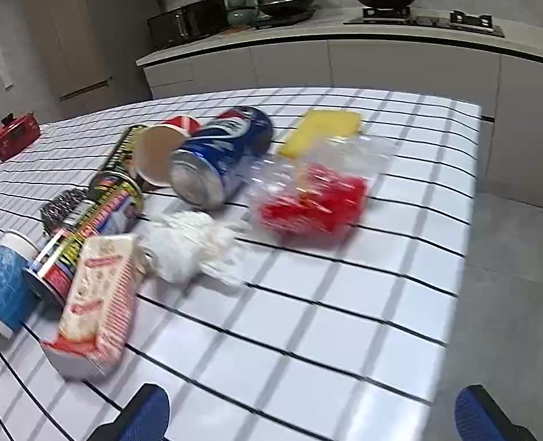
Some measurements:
Estimate the camera's range to point (182,440). Report lengths in cm. No need to be exact. Say it as you would aloud.
Sixteen centimetres

For this image, determine the depth of point (385,318). Report lengths in cm. No need to be exact. Say it as you would aloud.
Twenty centimetres

If I'm looking through this camera, how far away is point (255,3)? Report lengths in cm. No need to be exact. Say it as you would aloud.
Two hundred three centimetres

How far off is point (352,84) from whoever took this picture? Report lengths in cm. No need to be exact. Say it as you would aloud.
One hundred sixty centimetres

Is point (160,66) nearer than 500 centimetres to the camera or not? Answer yes or no.
Yes

Find the real distance, not the image one, between point (255,3) and point (160,66). Report lengths in cm. No need to be exact. Say it as you would aloud.
Seventy-three centimetres

